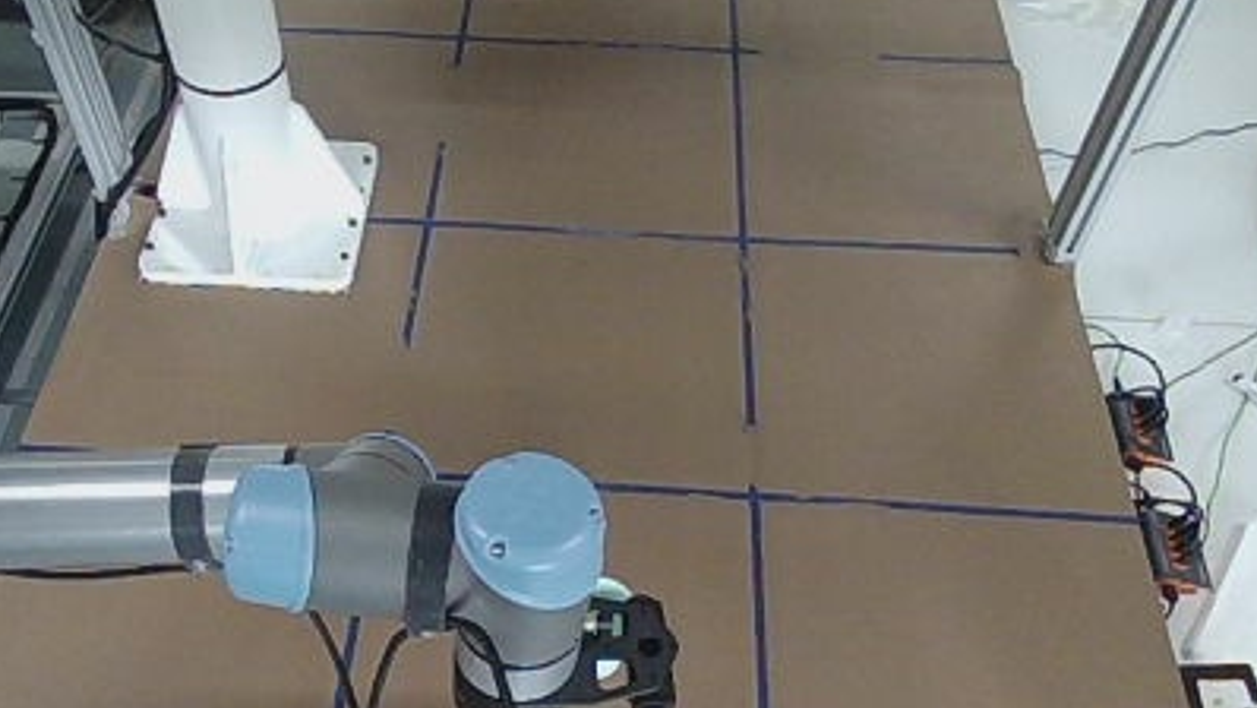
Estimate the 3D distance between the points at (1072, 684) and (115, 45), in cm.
122.8
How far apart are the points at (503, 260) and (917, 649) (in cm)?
68.3
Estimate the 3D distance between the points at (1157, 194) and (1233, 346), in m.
0.299
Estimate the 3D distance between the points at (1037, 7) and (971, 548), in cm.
120.9
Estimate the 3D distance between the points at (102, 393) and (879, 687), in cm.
89.1
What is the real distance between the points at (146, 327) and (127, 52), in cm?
30.9
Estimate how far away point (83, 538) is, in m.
0.719
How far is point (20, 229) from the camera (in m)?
2.536
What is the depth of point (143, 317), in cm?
138.8
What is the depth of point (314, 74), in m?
1.662
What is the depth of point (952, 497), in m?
1.241
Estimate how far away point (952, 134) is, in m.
1.583
